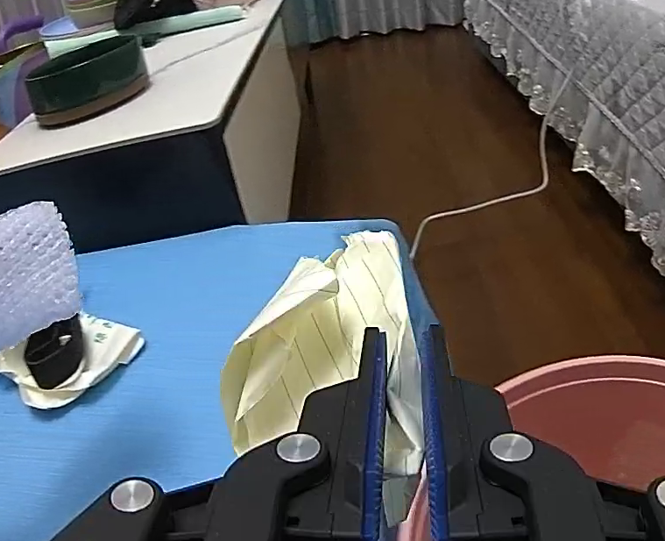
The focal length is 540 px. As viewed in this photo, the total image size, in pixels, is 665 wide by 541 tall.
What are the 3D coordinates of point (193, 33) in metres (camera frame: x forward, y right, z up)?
(0.763, -0.226, 0.360)

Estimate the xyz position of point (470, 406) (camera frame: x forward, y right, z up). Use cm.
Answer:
(9.4, 2.5, -2.5)

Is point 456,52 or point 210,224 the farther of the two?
point 456,52

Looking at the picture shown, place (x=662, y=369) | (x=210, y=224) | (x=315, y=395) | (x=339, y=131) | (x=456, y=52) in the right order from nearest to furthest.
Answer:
1. (x=315, y=395)
2. (x=662, y=369)
3. (x=210, y=224)
4. (x=339, y=131)
5. (x=456, y=52)

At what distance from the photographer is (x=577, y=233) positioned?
881 mm

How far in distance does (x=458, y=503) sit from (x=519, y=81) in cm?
125.1

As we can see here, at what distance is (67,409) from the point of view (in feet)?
1.089

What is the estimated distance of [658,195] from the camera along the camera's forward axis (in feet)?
2.105

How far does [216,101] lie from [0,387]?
0.309m

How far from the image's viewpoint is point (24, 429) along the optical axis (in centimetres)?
32.2

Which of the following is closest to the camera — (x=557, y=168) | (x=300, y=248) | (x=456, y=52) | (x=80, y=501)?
(x=80, y=501)

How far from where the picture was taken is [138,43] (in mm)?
520

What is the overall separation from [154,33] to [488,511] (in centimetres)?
88.4

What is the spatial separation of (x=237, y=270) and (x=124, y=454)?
176 millimetres

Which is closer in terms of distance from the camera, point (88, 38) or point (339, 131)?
point (88, 38)

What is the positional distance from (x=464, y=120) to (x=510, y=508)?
1361 mm

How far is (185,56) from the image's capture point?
64.2 cm

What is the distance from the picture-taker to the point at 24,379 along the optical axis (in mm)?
346

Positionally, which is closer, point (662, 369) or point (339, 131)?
point (662, 369)

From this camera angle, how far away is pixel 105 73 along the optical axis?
48.9cm

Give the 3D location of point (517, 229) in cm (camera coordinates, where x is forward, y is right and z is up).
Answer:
(92.6, 33.1, 7.1)

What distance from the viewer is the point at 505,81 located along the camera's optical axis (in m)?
1.498

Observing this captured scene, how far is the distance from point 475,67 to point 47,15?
6.166ft
